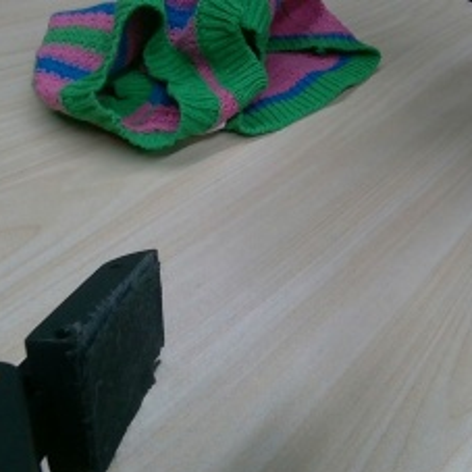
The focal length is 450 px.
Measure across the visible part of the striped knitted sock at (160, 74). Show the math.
Physical size ≈ 20.2 cm
Edge pixels: (34, 74), (369, 74)
Size in the image = 369 - 34 = 335 px
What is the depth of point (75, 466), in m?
0.068
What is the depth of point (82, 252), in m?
0.182
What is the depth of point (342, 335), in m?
0.175
